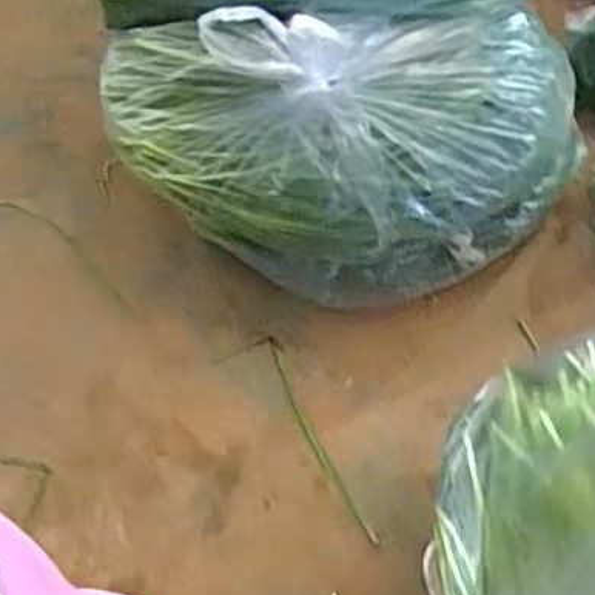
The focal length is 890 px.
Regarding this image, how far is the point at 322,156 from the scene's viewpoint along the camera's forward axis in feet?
2.609

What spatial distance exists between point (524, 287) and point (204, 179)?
362 millimetres

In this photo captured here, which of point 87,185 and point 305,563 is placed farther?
point 87,185

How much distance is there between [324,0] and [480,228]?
26.6cm

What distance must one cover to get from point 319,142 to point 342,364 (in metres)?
0.231

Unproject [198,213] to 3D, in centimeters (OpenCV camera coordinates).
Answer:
(-9.6, -8.1, 85.3)

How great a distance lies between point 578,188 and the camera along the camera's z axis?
0.997 meters

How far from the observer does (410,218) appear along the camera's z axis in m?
0.810

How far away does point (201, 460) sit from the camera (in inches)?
34.04

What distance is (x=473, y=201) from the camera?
2.719 ft

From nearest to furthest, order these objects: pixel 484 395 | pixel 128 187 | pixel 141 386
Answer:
pixel 484 395 < pixel 141 386 < pixel 128 187

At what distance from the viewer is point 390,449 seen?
2.859ft

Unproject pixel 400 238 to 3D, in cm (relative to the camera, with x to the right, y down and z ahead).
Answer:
(9.4, -5.5, 82.2)

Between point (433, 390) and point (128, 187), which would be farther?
point (128, 187)

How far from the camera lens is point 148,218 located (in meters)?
1.049

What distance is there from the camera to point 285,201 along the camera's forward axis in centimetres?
81.6

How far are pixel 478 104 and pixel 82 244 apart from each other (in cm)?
48.8

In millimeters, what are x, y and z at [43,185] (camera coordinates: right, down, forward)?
(-308, -136, 1072)

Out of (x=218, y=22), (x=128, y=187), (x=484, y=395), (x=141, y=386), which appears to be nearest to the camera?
(x=484, y=395)

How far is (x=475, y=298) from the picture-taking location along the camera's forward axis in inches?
36.44

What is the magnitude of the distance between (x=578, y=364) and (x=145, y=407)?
421 mm

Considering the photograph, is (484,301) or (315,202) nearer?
(315,202)

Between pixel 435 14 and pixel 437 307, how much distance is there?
0.289 m
